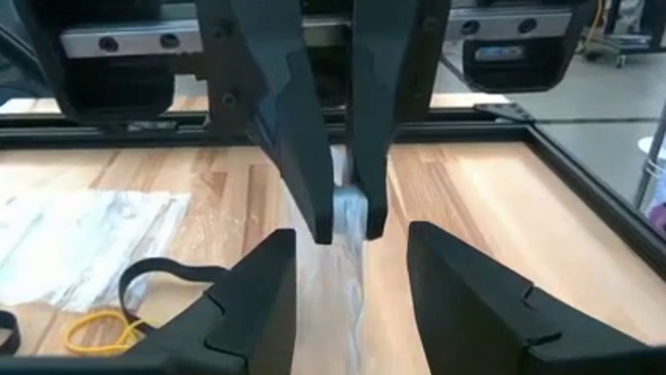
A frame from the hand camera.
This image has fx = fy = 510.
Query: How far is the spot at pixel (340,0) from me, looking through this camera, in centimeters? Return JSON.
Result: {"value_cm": 16.8}
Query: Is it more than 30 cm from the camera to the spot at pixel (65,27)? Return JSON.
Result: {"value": false}
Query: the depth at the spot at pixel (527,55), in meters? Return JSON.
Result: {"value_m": 0.196}
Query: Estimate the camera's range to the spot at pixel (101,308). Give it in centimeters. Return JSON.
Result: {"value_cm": 36.3}
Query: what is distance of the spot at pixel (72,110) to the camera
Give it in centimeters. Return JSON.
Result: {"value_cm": 17.3}
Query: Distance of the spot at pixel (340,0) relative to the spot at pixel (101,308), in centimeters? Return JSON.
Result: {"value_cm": 29.9}
